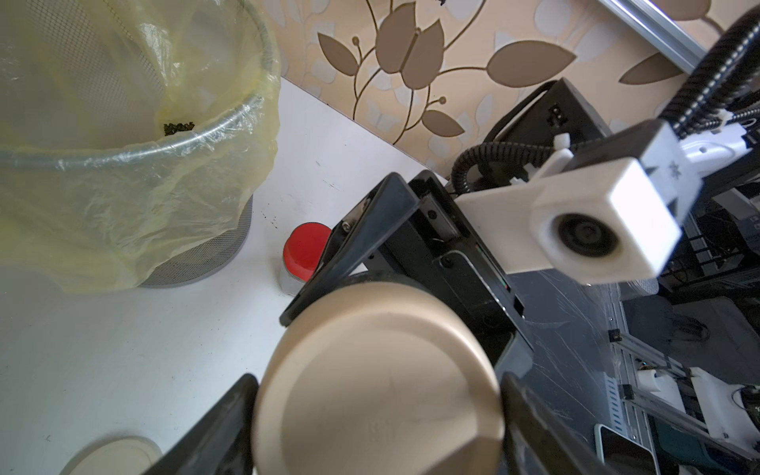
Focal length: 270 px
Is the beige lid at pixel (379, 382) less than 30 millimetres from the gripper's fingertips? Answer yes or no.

yes

